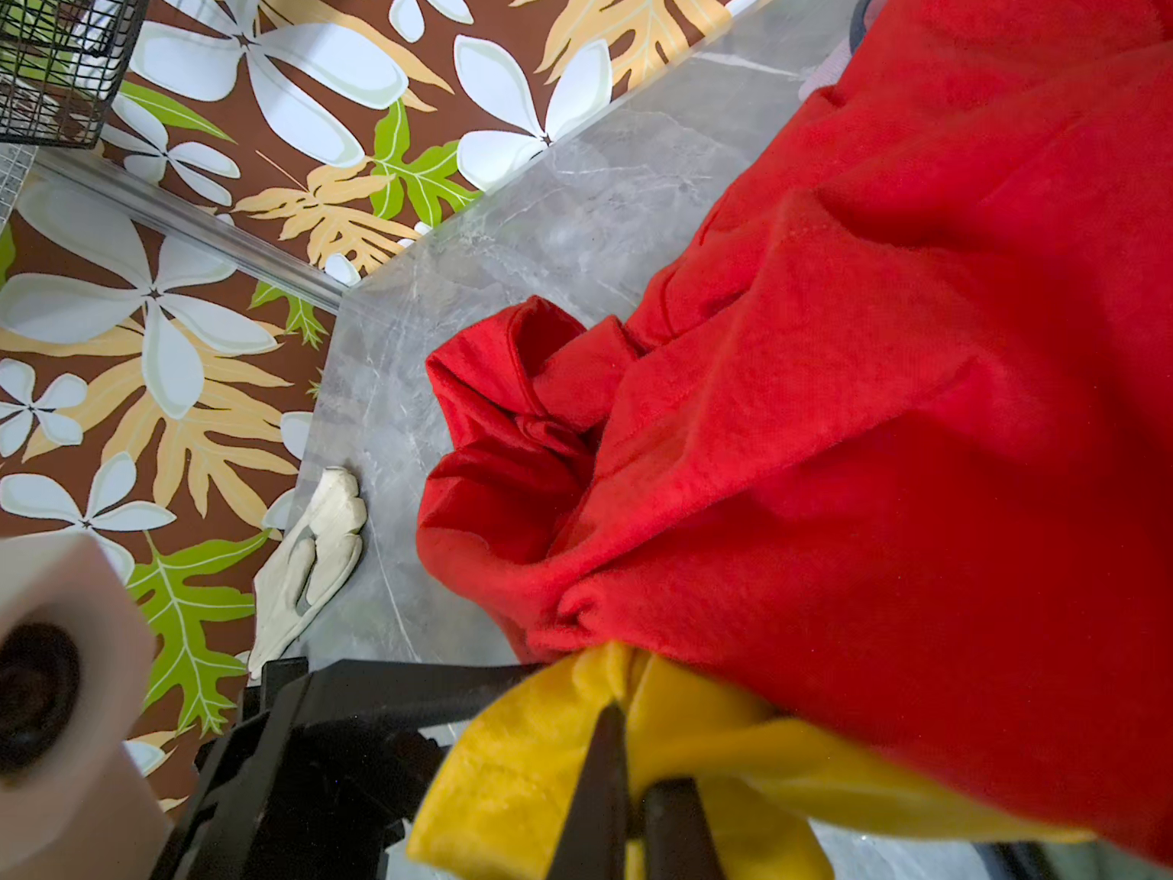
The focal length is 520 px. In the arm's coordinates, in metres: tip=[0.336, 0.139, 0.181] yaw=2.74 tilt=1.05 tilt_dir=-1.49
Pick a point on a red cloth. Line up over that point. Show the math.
Red cloth: pixel (910, 360)
Spot straight below the gripper: (869, 703)
Error right in the image ≈ 0.058 m
Error up in the image ≈ 0.057 m
Image right, in the arm's axes = (cos(yaw), sin(yaw)) = (cos(2.74), sin(2.74)) = (-0.920, 0.391)
Image up, in the arm's axes = (-sin(yaw), cos(yaw)) = (-0.391, -0.920)
Move = error right · image right + error up · image up = 0.058 · (-0.920, 0.391) + 0.057 · (-0.391, -0.920) = (-0.076, -0.030) m
Target = tip + move = (0.336, 0.139) + (-0.076, -0.030) = (0.260, 0.109) m
Length of the move = √((-0.076)² + (-0.030)²) = 0.082 m
Lined up already (within 0.02 m)? 0.082 ≥ 0.02, so no
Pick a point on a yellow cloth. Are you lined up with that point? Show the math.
Yellow cloth: pixel (513, 764)
Spot straight below the gripper: (869, 703)
Error right in the image ≈ -0.019 m
Error up in the image ≈ -0.005 m
Image right, in the arm's axes = (cos(yaw), sin(yaw)) = (cos(2.74), sin(2.74)) = (-0.920, 0.391)
Image up, in the arm's axes = (-sin(yaw), cos(yaw)) = (-0.391, -0.920)
Move = error right · image right + error up · image up = -0.019 · (-0.920, 0.391) + (-0.005) · (-0.391, -0.920) = (0.019, -0.003) m
Target = tip + move = (0.336, 0.139) + (0.019, -0.003) = (0.355, 0.136) m
Length of the move = √(0.019² + (-0.003)²) = 0.019 m
Lined up (within 0.02 m)? 0.019 < 0.02, so yes
